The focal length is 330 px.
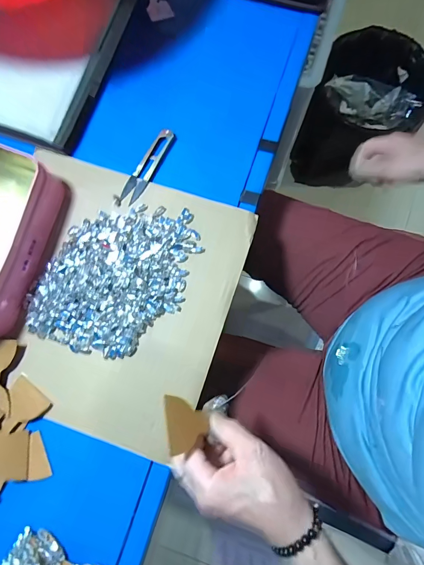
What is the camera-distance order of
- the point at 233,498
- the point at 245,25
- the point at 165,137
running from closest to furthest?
the point at 233,498 → the point at 165,137 → the point at 245,25

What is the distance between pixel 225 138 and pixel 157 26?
0.696 ft

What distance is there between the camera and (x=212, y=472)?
26.2 cm

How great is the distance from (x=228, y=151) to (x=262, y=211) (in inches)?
8.43

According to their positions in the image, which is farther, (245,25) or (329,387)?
(245,25)

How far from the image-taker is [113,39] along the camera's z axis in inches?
16.09

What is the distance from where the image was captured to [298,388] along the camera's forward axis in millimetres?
426

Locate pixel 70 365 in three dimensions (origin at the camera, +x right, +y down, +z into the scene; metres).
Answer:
(-0.156, 0.091, 0.359)

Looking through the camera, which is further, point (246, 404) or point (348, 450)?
point (246, 404)

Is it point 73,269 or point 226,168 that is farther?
point 226,168

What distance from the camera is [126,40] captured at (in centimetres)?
42.5

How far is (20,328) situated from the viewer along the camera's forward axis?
0.365 meters

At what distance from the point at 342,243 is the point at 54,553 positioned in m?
0.483

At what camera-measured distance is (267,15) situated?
1.460 feet

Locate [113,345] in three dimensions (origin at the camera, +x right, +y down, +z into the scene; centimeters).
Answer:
(-10.8, 7.0, 35.6)

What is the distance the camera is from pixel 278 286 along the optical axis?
1.687ft

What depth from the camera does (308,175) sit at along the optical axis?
1.036 meters

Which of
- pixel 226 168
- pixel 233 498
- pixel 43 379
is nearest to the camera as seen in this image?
pixel 233 498

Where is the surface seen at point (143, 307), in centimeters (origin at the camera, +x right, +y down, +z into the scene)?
(-7.6, 2.8, 35.9)

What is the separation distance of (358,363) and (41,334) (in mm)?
356

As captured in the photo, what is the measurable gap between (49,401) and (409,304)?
15.84 inches

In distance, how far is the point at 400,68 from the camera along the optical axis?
840 mm

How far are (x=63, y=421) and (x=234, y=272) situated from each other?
247 millimetres
